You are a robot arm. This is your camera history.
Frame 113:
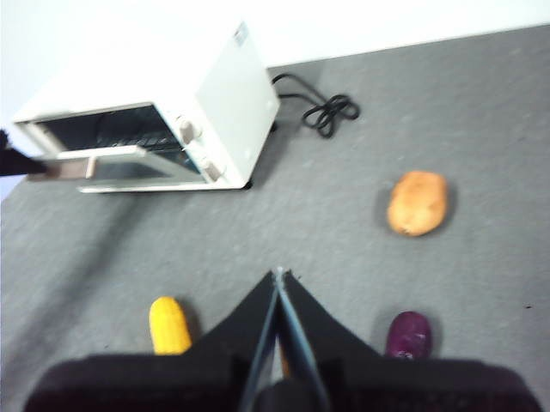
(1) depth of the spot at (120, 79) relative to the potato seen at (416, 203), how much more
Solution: about 11.5 centimeters
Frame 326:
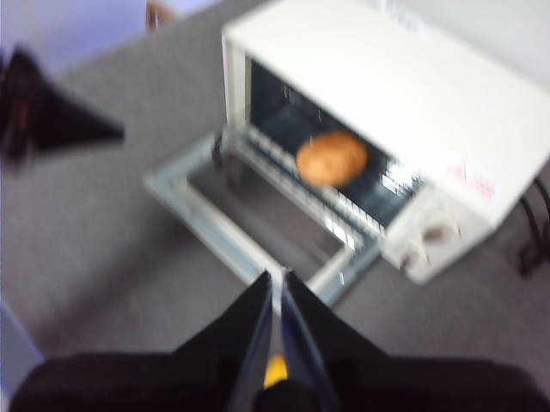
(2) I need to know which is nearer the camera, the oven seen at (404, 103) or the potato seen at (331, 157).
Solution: the oven
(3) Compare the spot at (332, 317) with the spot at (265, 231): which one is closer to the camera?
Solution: the spot at (332, 317)
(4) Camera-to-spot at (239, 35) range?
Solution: about 41.8 centimeters
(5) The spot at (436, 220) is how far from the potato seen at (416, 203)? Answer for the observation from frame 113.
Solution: about 3.2 centimeters
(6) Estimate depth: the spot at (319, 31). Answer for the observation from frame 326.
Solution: about 43.2 centimeters
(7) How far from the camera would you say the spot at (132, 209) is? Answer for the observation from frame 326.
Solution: about 54.2 centimeters
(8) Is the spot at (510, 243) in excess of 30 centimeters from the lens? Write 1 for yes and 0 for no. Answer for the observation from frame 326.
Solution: 1
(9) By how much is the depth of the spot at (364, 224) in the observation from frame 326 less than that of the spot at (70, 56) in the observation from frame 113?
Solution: 50.7 centimeters
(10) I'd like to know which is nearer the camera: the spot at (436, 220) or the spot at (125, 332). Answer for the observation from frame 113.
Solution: the spot at (436, 220)
